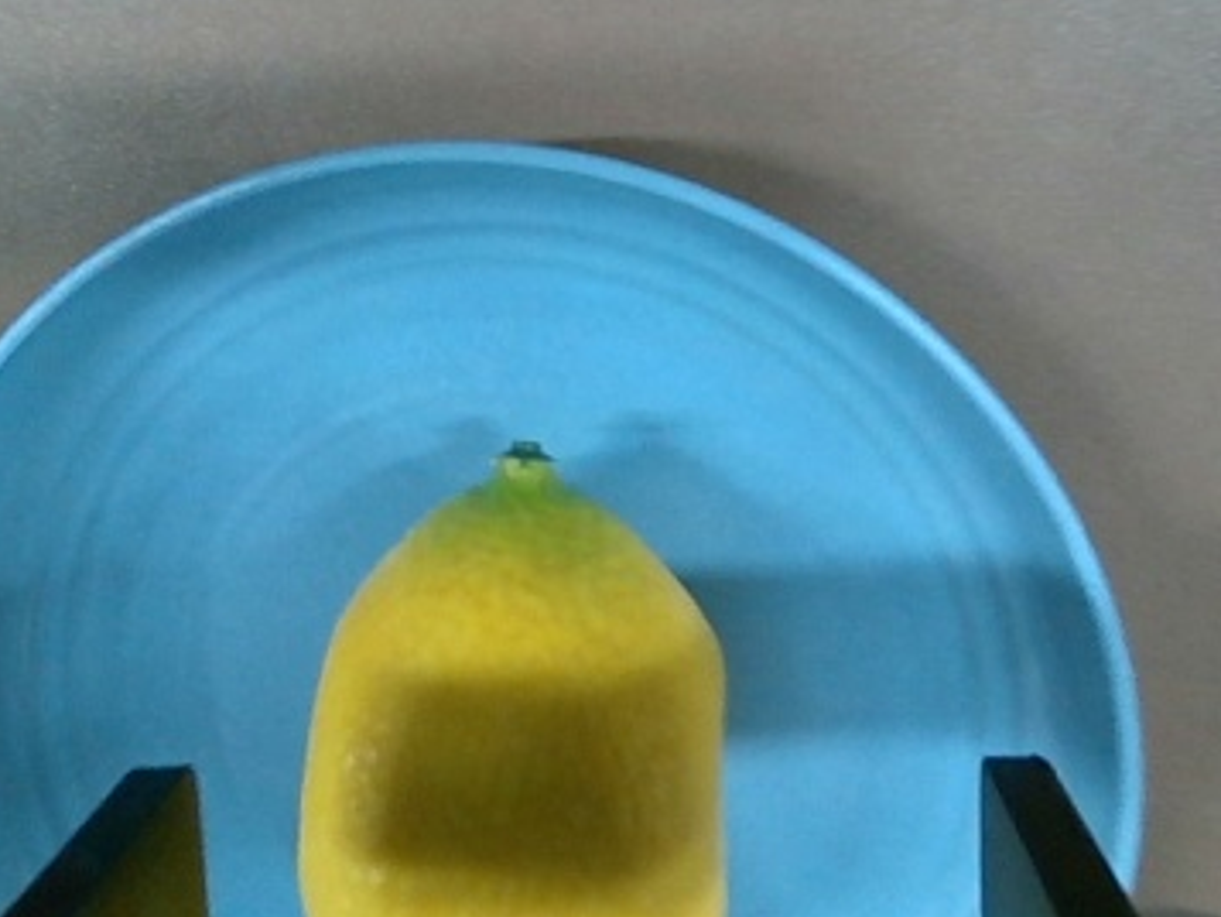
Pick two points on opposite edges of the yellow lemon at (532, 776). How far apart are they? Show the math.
Real size ≈ 5.5 cm
Endpoints: (306, 776), (723, 776)
Size in the image = 723 - 306 = 417 px
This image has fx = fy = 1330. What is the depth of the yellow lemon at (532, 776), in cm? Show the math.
Depth = focal length * real size / size in the image = 1330 * 5.5 / 417 = 17.5 cm
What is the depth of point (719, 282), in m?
0.19
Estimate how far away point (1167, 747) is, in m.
0.22
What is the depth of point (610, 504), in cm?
20.8
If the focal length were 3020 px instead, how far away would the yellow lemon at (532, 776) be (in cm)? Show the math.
Depth = focal length * real size / size in the image = 3020 * 5.5 / 417 = 39.8 cm
